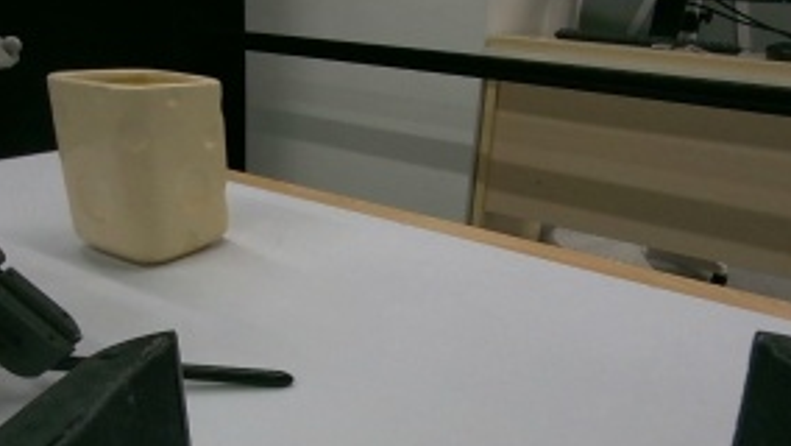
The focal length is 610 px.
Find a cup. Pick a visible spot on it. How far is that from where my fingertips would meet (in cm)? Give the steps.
Where the fingertips would meet: pixel (453, 352), depth: about 11.2 cm
Cup: pixel (137, 115), depth: about 34.0 cm
Ahead = object depth - fingertip depth = 34.0 - 11.2 = 22.8 cm
Right of the fingertips: about -16.0 cm
Down from the fingertips: about -12.0 cm
Total distance = sqrt(ahead^2 + right^2 + down^2) = sqrt(22.8^2 + (-16.0)^2 + (-12.0)^2) = 30.3 cm
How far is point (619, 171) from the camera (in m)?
1.394
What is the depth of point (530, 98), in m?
1.428
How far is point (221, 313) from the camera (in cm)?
33.5
